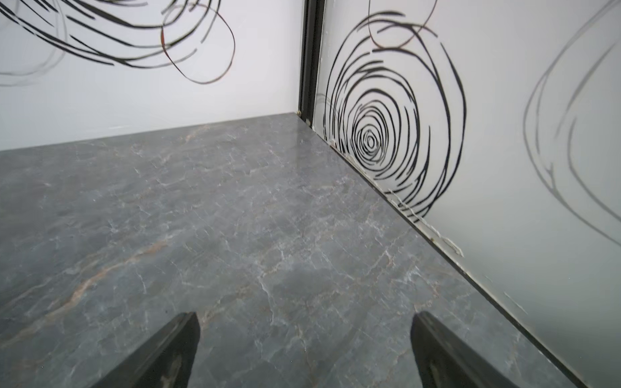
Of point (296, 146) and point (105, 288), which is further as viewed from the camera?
point (296, 146)

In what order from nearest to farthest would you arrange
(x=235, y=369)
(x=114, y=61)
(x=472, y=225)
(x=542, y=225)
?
(x=235, y=369) → (x=542, y=225) → (x=472, y=225) → (x=114, y=61)

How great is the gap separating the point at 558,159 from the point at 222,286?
32.2cm

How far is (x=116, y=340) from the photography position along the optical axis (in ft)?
0.555

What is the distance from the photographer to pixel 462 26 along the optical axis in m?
0.247

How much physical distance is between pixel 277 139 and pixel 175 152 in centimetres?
17.2

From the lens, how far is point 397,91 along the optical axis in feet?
1.099

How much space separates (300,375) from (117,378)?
14.0 centimetres

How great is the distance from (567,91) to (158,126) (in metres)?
0.561

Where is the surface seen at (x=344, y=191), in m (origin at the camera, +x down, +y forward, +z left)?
(-0.003, 0.326, -0.049)

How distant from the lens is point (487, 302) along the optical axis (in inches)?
8.69

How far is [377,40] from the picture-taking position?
1.134 ft

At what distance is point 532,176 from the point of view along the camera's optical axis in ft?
0.732

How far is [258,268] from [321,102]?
0.410 m

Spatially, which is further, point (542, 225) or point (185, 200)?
point (185, 200)

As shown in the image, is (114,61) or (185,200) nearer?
(185,200)

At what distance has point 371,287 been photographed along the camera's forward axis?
0.221 meters

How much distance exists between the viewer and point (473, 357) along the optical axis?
68 millimetres

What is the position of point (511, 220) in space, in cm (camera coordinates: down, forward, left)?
(2.6, 24.6, -21.4)

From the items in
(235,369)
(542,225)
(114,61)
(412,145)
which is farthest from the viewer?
(114,61)

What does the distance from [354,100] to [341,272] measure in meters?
0.307

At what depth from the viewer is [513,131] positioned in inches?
8.98

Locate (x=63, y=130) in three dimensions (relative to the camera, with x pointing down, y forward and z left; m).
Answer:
(-0.099, 0.366, 0.418)
